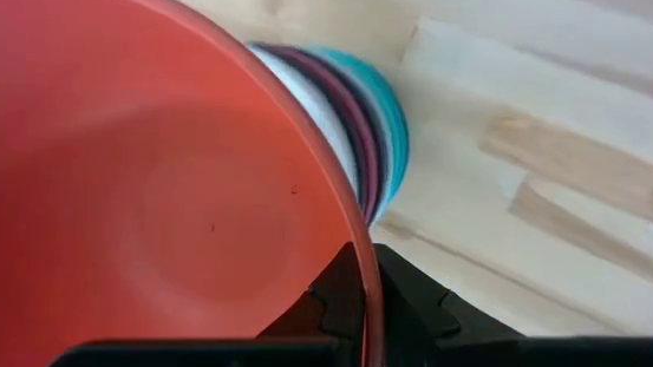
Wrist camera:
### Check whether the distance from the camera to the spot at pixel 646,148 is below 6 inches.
No

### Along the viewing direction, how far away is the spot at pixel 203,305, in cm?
~14.0 centimetres

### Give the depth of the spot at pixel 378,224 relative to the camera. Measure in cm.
~39.4 centimetres

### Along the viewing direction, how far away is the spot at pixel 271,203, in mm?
~125 millimetres

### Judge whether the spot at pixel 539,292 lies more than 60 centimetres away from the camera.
No

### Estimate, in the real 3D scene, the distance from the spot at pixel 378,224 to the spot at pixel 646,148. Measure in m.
~0.234 metres

